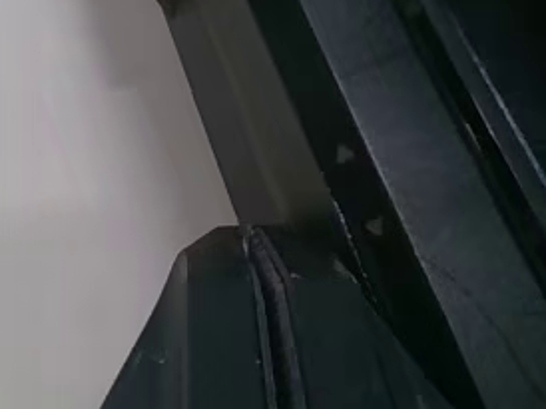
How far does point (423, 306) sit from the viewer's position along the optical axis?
83 mm

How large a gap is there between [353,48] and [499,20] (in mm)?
23

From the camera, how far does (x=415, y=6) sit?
0.345 feet

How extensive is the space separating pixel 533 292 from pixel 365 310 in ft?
0.069

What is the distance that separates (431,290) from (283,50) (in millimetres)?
35

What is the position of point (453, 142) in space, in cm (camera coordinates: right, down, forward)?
(2.1, -0.7, 9.5)

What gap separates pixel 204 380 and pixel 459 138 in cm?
4.6

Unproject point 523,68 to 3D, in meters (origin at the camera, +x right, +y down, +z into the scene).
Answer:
(0.032, -0.018, 0.105)

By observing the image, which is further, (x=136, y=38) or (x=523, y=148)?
(x=136, y=38)

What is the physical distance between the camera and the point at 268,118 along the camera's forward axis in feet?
0.331

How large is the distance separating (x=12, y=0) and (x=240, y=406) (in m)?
0.089

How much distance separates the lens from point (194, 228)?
0.369 feet

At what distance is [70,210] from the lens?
11.0cm

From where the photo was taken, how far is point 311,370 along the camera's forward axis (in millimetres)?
68

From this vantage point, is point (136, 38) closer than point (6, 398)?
No

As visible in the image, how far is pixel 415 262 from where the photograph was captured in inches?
3.34

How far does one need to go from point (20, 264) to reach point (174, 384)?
0.157 feet

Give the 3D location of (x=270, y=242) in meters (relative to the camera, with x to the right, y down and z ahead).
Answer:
(-0.001, 0.004, 0.085)

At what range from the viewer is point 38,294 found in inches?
4.06

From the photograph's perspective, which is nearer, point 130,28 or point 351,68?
point 351,68

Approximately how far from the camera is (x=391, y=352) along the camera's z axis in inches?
2.85
